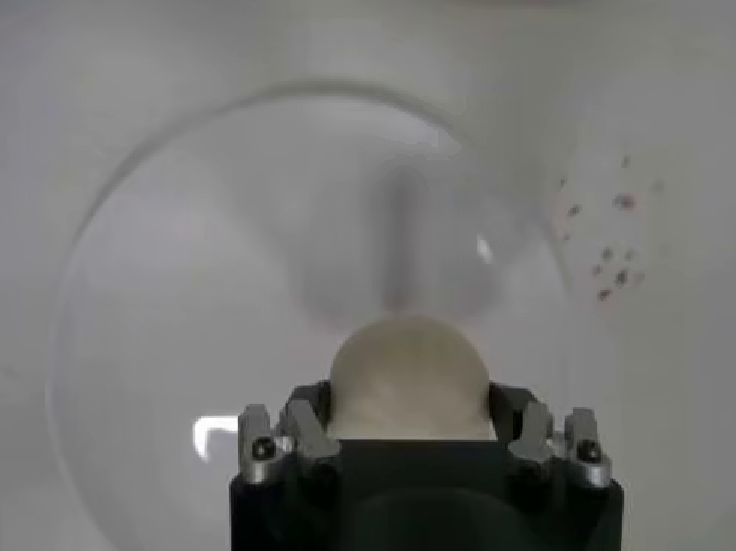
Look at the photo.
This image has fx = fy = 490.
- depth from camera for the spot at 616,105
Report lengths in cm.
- Roughly 32.8 centimeters.
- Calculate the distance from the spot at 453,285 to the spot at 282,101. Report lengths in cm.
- Roughly 15.2 centimeters.
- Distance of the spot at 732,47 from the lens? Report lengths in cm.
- Roughly 33.9 centimeters.
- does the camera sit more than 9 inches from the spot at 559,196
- Yep.
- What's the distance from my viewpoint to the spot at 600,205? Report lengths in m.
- Roughly 0.324 meters.
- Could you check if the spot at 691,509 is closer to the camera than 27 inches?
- Yep.
